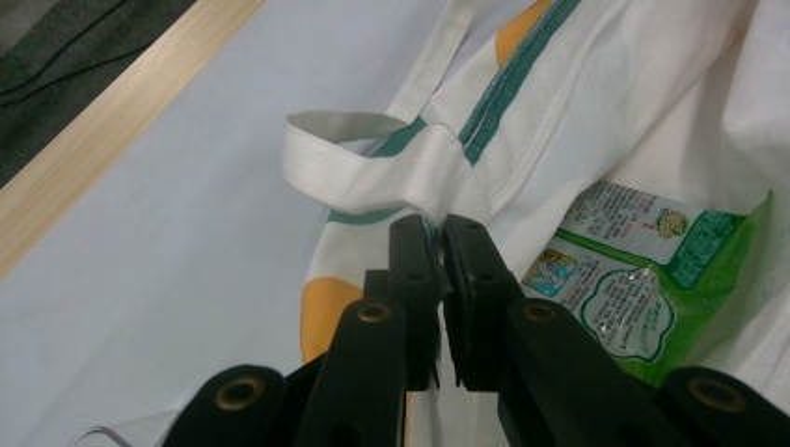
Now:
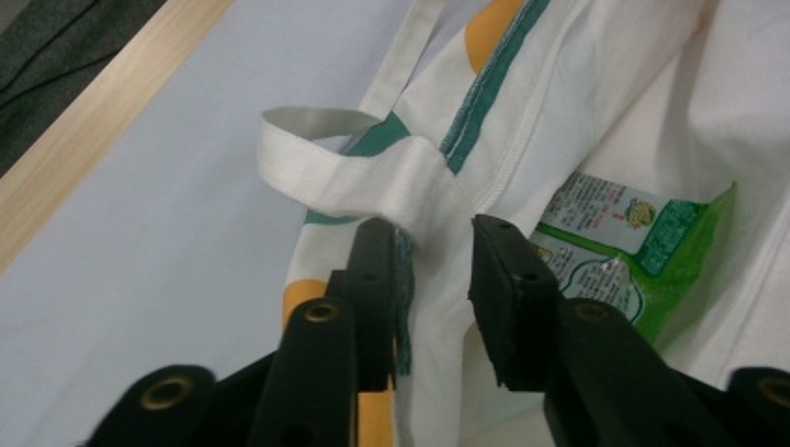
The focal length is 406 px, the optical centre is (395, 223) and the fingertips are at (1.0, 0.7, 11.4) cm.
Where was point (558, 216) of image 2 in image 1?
[584, 225]
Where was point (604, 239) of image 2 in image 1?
[633, 248]
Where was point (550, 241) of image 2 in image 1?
[575, 249]
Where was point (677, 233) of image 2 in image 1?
[711, 245]
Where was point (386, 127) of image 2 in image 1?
[412, 129]
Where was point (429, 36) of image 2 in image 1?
[460, 43]
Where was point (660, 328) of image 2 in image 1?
[693, 341]
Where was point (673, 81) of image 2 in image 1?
[702, 92]
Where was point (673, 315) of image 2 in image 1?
[707, 328]
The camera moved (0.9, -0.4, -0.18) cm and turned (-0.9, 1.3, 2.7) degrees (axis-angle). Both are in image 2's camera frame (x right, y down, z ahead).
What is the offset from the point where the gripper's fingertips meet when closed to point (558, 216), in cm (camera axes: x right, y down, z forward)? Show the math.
In image 1: (584, 225)
Lens distortion: small, but there's too little parallax to triangulate reliably
Estimated depth ~ 24.5 cm
Right of the camera = (x - centre x) * depth / focal length = (558 - 395) * 24.5 / 406 = 9.8 cm
Down from the camera = (y - centre y) * depth / focal length = (216 - 223) * 24.5 / 406 = -0.4 cm
From the fingertips = (right, down, depth) - fingertips = (9.8, -0.4, 24.5) - (1.0, 0.7, 11.4) = (8.8, -1.1, 13.1) cm
Is that point where the fingertips would close? no
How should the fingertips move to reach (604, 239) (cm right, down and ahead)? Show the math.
In image 1: (633, 248)
Lens distortion: small, but there's too little parallax to triangulate reliably
Estimated depth ~ 23.2 cm
Right of the camera = (x - centre x) * depth / focal length = (604 - 395) * 23.2 / 406 = 11.9 cm
Down from the camera = (y - centre y) * depth / focal length = (239 - 223) * 23.2 / 406 = 0.9 cm
From the fingertips = (right, down, depth) - fingertips = (11.9, 0.9, 23.2) - (1.0, 0.7, 11.4) = (10.9, 0.2, 11.8) cm
Is that point where the fingertips would close? no
